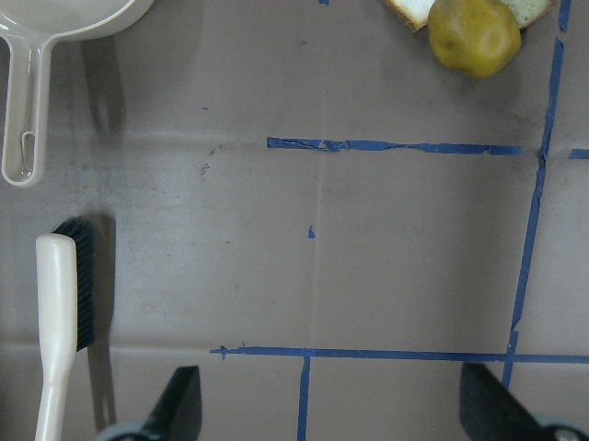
shift to point the fingers at the bread slice located at (526, 16) (metres; positive means right and down) ... 0.207, -0.230
the handle located at (25, 128) above/below tool axis (wrist cam) (metres; positive means down) ... -0.119
TCP approach distance the bread slice located at (526, 16) (metres) ... 0.264
